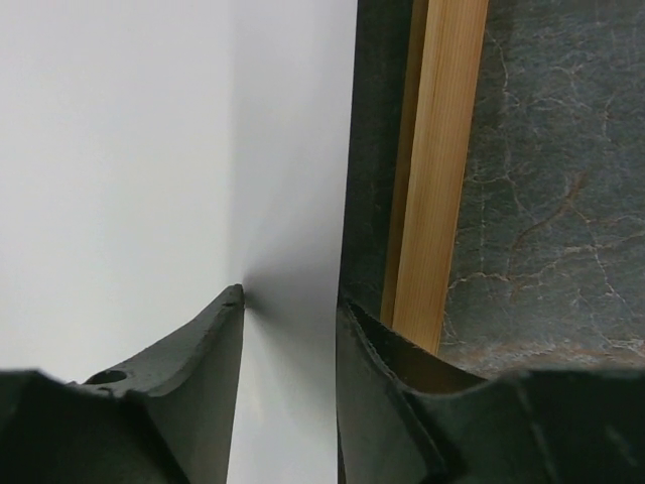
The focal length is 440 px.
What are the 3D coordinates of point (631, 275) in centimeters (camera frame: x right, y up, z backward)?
(9.6, -1.1, -14.2)

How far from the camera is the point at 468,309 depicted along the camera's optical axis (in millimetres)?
155

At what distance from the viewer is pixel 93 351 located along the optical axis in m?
0.189

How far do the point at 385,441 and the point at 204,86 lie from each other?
134mm

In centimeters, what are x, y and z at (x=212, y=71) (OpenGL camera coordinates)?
(-4.0, 6.1, -15.3)

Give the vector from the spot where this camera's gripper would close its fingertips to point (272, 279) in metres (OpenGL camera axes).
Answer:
(-0.006, 0.004, -0.014)

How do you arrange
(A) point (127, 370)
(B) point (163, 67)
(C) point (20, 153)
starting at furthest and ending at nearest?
(C) point (20, 153), (B) point (163, 67), (A) point (127, 370)

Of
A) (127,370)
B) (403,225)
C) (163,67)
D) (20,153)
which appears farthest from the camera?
(20,153)

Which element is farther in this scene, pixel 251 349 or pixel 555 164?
pixel 251 349

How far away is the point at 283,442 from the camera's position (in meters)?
0.175

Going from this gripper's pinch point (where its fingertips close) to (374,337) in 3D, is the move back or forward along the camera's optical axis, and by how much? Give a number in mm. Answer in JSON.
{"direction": "back", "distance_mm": 52}

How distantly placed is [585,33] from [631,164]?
4.0 centimetres

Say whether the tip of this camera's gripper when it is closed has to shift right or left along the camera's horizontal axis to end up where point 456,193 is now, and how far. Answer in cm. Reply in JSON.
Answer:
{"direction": "right", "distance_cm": 5.1}

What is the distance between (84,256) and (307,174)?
106 mm

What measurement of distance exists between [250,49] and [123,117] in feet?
0.188

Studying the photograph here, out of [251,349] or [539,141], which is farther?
[251,349]

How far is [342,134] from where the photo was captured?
147 millimetres

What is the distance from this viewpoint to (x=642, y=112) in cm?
13.2

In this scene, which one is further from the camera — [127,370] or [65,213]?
[65,213]

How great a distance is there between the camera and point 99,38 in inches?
6.27

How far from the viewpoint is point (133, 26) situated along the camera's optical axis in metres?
0.155

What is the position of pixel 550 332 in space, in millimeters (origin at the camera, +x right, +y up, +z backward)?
(76, -30, -151)

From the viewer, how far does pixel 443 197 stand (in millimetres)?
129

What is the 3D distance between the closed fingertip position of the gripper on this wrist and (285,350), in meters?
0.031

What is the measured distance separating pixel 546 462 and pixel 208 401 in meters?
0.067

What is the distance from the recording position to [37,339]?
0.644ft

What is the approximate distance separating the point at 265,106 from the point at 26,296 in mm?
145
